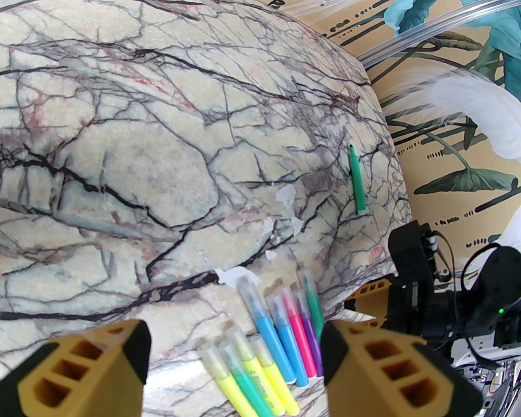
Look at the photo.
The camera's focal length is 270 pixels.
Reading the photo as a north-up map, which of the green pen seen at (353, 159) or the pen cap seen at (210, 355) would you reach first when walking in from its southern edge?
the pen cap

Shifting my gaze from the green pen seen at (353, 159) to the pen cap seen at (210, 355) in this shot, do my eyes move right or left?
left

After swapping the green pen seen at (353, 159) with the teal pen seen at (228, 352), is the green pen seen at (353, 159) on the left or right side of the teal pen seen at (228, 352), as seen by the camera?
left

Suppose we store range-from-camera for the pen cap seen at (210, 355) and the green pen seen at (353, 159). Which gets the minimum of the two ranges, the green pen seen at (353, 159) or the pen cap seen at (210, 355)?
the pen cap

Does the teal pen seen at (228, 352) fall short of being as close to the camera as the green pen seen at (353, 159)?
no

